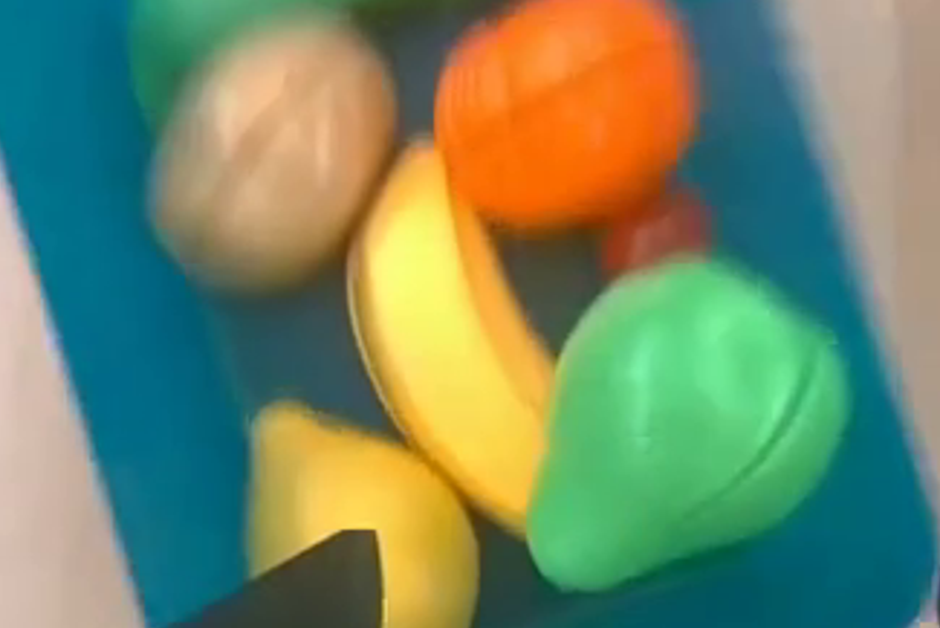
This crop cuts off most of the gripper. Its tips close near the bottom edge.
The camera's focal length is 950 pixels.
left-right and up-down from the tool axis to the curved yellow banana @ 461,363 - Left by 32 mm; up by 6 mm.
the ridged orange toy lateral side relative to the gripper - Left.
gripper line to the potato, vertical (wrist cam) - Up by 46 mm.
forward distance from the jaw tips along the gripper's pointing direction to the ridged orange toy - 89 mm.
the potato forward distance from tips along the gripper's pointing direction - 87 mm.
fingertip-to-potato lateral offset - Left by 65 mm.
